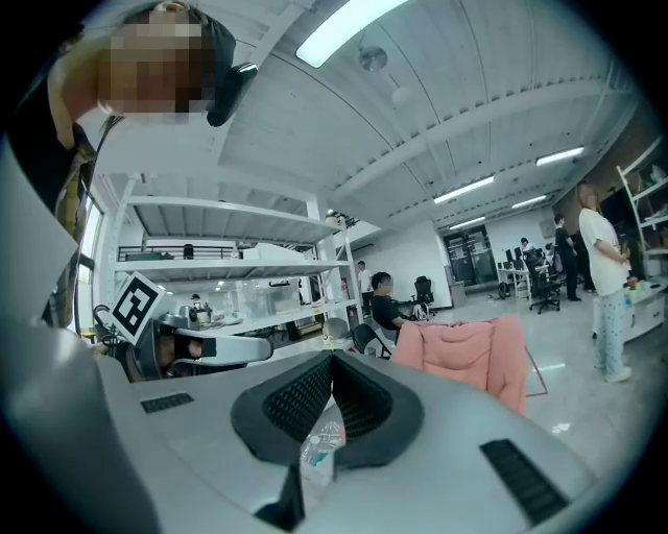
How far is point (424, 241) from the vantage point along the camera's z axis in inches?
173.63

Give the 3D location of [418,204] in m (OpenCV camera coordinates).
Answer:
(2.091, -1.677, 3.473)

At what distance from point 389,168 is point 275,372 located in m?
2.59

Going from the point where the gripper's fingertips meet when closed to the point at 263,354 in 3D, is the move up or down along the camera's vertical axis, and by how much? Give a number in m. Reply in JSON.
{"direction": "down", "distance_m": 0.035}

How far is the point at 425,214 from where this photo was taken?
409.2 cm

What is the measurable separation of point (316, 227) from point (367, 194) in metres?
1.89

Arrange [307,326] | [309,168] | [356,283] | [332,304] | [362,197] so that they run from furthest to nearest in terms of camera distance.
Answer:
[307,326] → [362,197] → [309,168] → [356,283] → [332,304]

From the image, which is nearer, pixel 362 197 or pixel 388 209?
pixel 362 197

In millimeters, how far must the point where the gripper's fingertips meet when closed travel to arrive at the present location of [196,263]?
1090

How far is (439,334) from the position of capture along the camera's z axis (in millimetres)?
716

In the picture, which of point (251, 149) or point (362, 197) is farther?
point (362, 197)

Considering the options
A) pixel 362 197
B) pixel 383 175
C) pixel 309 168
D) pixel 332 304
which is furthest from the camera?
pixel 362 197

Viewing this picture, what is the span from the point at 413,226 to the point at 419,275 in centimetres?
156.5

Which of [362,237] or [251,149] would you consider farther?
[362,237]

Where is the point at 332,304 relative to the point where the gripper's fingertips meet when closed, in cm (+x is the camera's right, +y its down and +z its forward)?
(-0.9, 25.0, 136.0)

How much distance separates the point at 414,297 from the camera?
444.2cm

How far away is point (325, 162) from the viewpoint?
1.96m

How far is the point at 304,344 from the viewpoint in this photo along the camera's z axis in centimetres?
162.2

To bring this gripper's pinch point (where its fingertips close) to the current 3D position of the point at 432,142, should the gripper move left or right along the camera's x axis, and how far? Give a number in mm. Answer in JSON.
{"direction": "right", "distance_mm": 1234}

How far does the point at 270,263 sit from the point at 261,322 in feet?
1.44

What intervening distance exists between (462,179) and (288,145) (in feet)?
11.18

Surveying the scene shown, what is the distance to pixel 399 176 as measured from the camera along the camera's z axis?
2.44m

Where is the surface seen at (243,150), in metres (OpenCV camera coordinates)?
(-1.080, -1.454, 1.449)

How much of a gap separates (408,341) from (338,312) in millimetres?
1307

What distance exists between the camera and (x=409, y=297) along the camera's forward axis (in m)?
4.64

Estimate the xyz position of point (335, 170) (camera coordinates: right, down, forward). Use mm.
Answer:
(23, -1556, 2159)

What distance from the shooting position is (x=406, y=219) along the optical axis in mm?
4157
